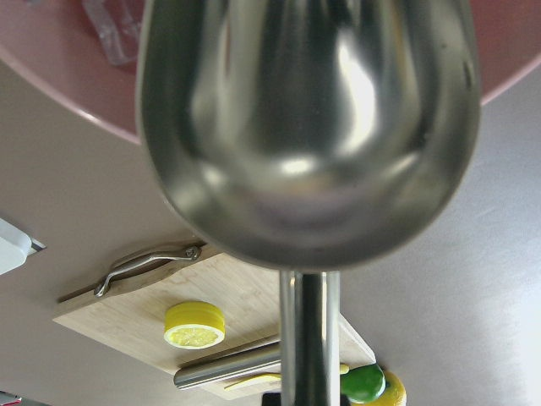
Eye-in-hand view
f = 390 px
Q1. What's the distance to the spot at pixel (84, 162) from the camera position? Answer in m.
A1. 0.266 metres

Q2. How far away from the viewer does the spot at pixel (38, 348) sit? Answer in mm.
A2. 464 millimetres

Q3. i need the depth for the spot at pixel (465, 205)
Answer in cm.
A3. 32.8 centimetres

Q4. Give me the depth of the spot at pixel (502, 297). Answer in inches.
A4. 17.8 inches

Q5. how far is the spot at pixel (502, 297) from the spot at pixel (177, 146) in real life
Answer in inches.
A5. 18.2 inches

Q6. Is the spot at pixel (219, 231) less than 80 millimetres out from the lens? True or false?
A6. False

